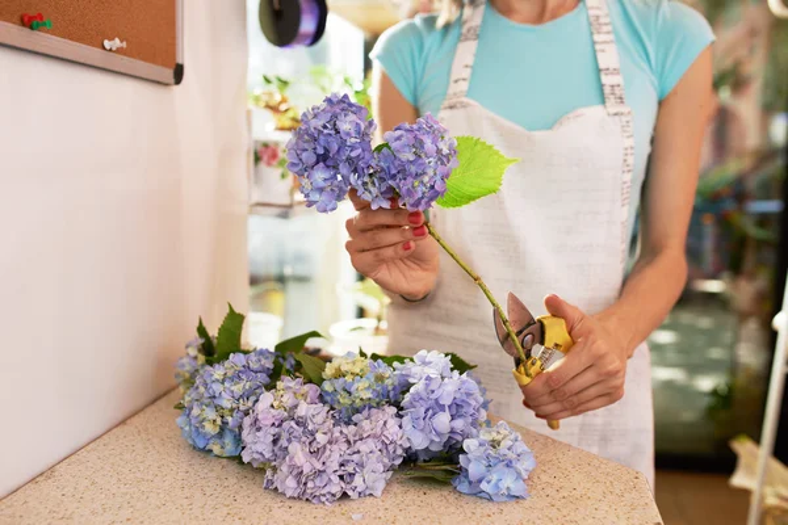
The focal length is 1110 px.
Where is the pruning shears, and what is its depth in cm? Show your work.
Pixel: (533, 341)
Edge pixels: (511, 293), (558, 425)
Apparent size = sqrt((558 - 511)^2 + (425 - 293)^2) = 140 px
Real size: about 15.9 cm
Depth = focal length * real size / apparent size = 1110 * 15.9 / 140 = 126.1 cm
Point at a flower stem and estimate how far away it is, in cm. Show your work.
Pixel: (482, 288)
Edge pixels: (427, 222), (525, 360)
Apparent size = sqrt((525 - 427)^2 + (360 - 222)^2) = 169 px
Real size: about 17.9 cm
Depth = focal length * real size / apparent size = 1110 * 17.9 / 169 = 117.6 cm
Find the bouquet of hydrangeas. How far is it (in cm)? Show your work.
Pixel: (344, 418)
Edge pixels: (181, 389), (531, 454)
Apparent size = sqrt((531 - 181)^2 + (454 - 389)^2) = 356 px
Real size: about 36.9 cm
Depth = focal length * real size / apparent size = 1110 * 36.9 / 356 = 115.1 cm
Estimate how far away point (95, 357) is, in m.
1.276
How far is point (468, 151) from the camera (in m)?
1.147
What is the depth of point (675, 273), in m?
1.552
